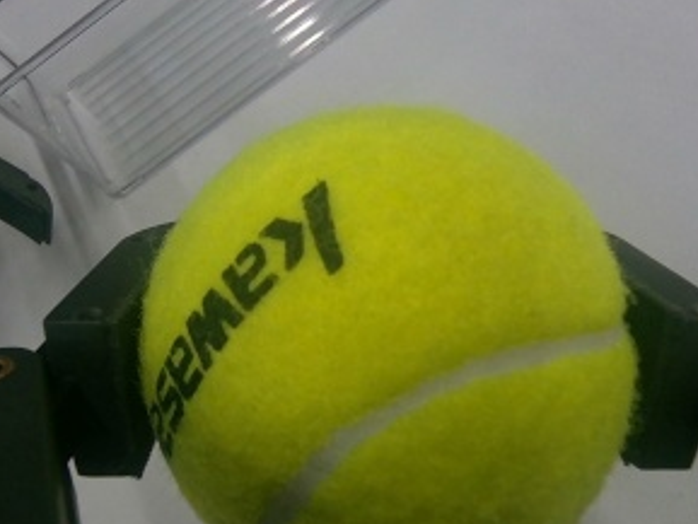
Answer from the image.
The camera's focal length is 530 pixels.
What's the range from the camera to the point at 600,377?
[A] 12.6 cm [B] 8.7 cm [C] 6.0 cm
C
What's the range from the camera to the tray at 179,61?
[A] 14.0 cm [B] 26.4 cm
B
What's the range from the camera to the point at 107,363?
[A] 3.6 cm [B] 7.1 cm [C] 1.8 cm
B
What's the range from the camera to the point at 298,13?
[A] 13.2 cm [B] 25.5 cm
B
What's the range from the camera to the tennis ball at 385,341?
[A] 5.4 cm [B] 3.0 cm
A
What's the range from the camera to the point at 621,228?
[A] 12.3 cm [B] 17.2 cm
B
When you look at this picture and think about how far things are from the camera, which would you say is nearer, the point at 373,10 or the point at 170,327?
[A] the point at 170,327 [B] the point at 373,10
A
How far from the tray at 179,61 is the tennis ball at 385,341?
[A] 25.4 cm [B] 36.7 cm
A
